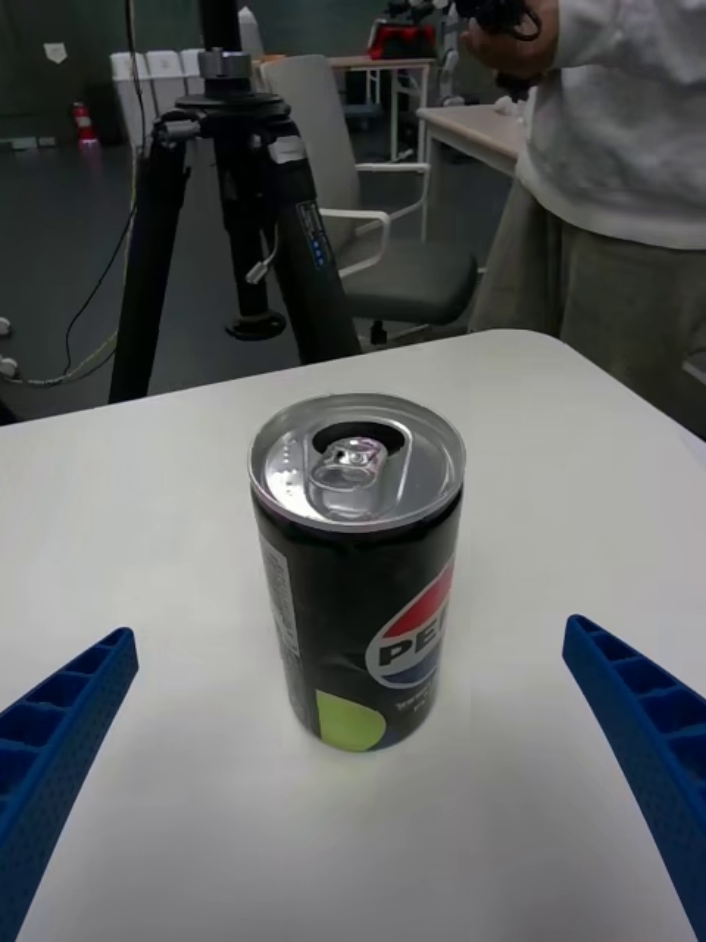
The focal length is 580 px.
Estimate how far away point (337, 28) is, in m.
5.104
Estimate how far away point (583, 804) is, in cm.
17.1
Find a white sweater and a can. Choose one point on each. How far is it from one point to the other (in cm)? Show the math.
White sweater: at (619, 134), depth ≈ 72.2 cm
Can: at (358, 574), depth ≈ 12.8 cm
Offset across the image ≈ 56.8 cm
Depth offset = 72.2 − 12.8 = 59.4 cm
Distance = √(offset across the image² + depth offset²) = √(56.8² + 59.4²) = 82.2 cm
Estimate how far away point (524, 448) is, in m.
0.308
